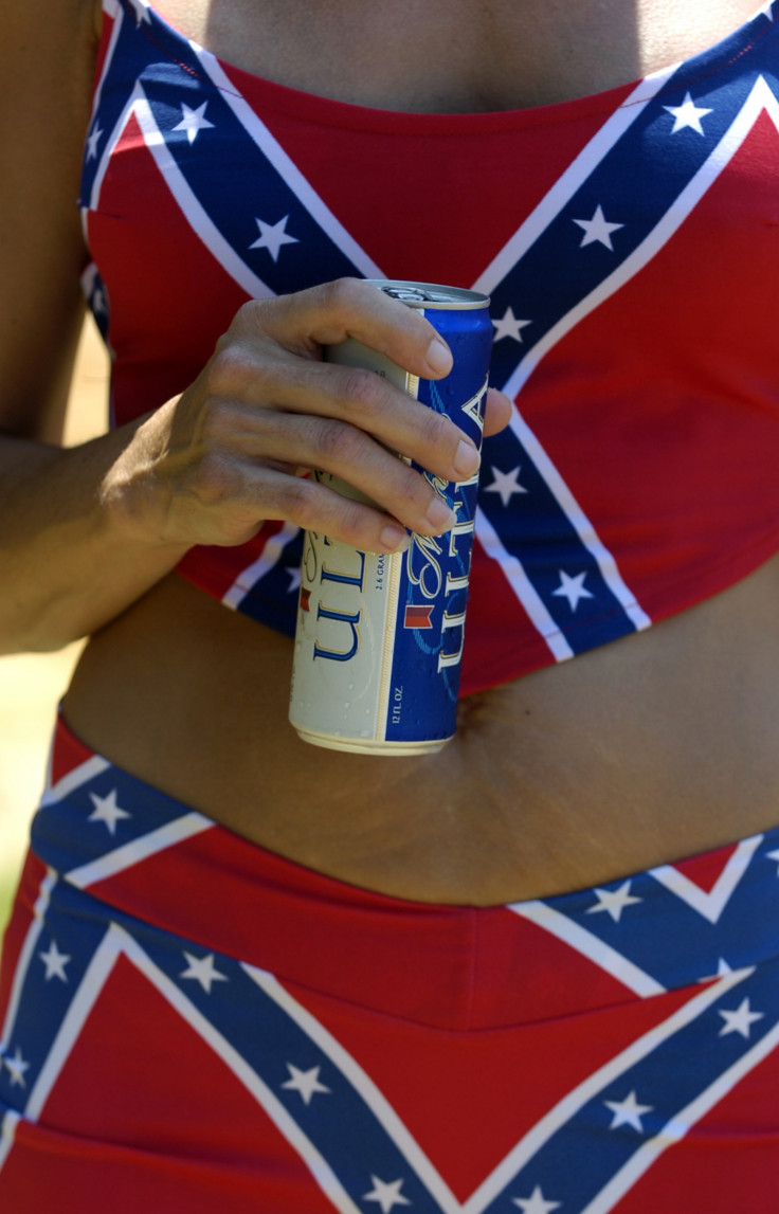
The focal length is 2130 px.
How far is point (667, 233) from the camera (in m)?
0.815
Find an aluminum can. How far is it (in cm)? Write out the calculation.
Pixel: (399, 594)
Edge pixels: (359, 750), (454, 288)
Apparent size = sqrt((454 - 359)**2 + (750 - 288)**2) = 472 px
Physical size ~ 16.7 cm
Distance = focal length * physical size / apparent size = 2130 * 16.7 / 472 = 75.4 cm
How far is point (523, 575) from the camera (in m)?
0.850
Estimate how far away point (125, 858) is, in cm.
87.3
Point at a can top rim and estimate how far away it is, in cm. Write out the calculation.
Pixel: (430, 294)
Edge pixels: (365, 281), (488, 304)
Apparent size = sqrt((488 - 365)**2 + (304 - 281)**2) = 125 px
Physical size ~ 4.4 cm
Distance = focal length * physical size / apparent size = 2130 * 4.4 / 125 = 75.0 cm
